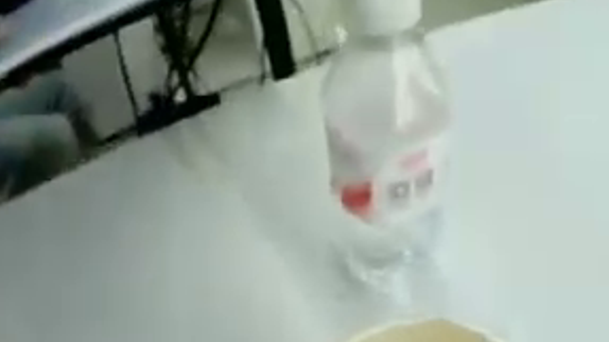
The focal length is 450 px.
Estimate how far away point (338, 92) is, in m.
0.19
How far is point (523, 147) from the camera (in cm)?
32.6
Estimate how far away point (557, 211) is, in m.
0.28
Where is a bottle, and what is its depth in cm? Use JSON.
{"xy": [385, 96], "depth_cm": 17.4}
